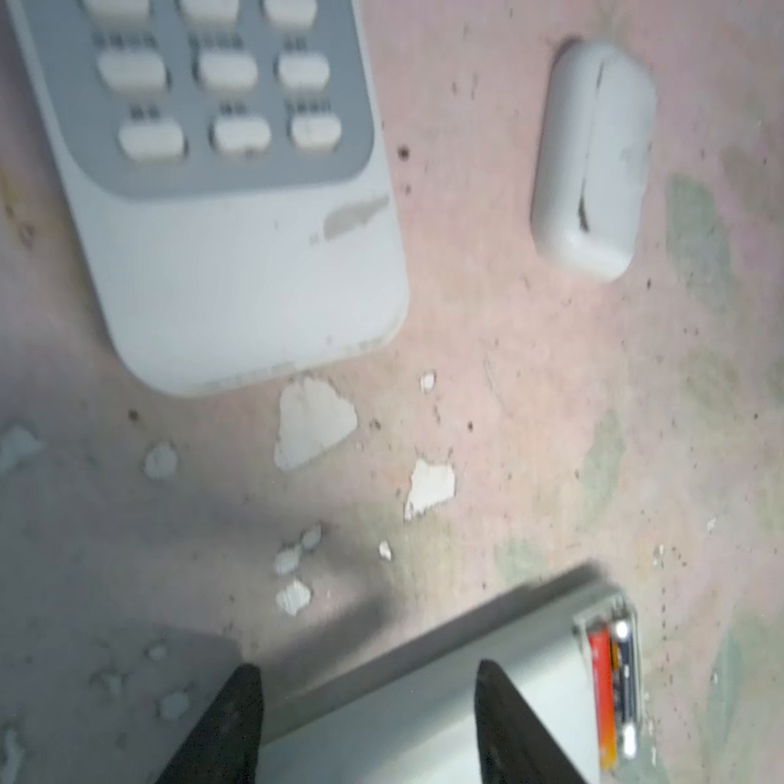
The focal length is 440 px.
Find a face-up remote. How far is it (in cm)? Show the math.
Pixel: (209, 104)
Opposite edges: (70, 206), (380, 126)
Apparent size = √((380 - 70)² + (206 - 126)²) = 320 px
True size ≈ 5.4 cm
Depth = focal length × true size / apparent size = 440 × 5.4 / 320 = 7.4 cm
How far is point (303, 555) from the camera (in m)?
0.101
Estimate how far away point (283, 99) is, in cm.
7.5
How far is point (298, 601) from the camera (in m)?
0.102
